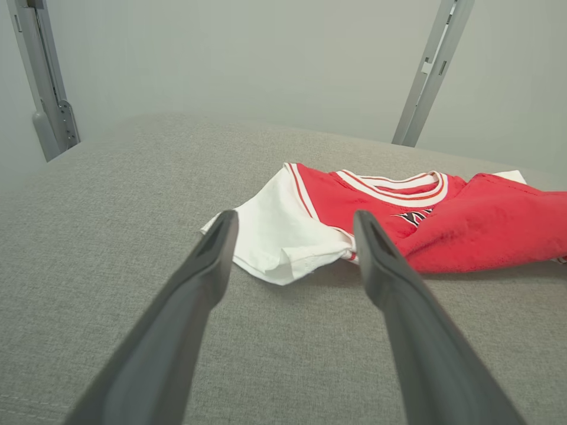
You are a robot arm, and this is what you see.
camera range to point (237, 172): 35.5 centimetres
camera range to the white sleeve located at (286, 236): 24.9 centimetres
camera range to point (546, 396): 20.3 centimetres
